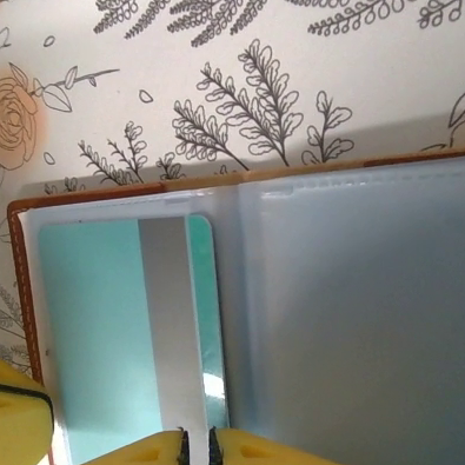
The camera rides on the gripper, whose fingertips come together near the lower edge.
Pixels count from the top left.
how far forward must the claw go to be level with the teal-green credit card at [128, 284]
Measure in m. 0.029 m.
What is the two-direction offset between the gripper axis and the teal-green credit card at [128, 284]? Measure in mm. 17 mm left, 23 mm up.
